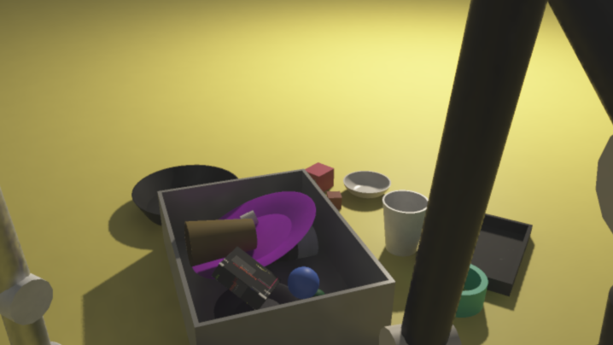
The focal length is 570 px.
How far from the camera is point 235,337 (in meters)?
0.781

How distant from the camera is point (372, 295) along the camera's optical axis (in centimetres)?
83.8

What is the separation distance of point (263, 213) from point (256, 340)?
0.320 metres

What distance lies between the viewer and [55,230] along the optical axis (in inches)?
46.24

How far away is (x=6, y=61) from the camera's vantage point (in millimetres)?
2291

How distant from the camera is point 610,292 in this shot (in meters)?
0.324

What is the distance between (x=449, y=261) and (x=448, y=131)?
0.450 feet

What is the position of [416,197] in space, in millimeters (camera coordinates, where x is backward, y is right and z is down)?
(-1117, 215, 50)

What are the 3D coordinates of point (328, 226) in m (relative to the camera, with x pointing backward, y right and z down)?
(-1.068, 0.041, 0.102)

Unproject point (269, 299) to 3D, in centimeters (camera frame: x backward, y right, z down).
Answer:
(-97.6, -6.4, 22.0)

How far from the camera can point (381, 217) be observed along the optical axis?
123.6 cm

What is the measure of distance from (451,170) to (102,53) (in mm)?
2215

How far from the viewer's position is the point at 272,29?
2.817m

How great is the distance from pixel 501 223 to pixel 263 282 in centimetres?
57.9

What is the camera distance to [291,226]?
0.996m

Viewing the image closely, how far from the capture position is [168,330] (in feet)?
2.994

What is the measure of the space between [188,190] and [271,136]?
56.4 centimetres
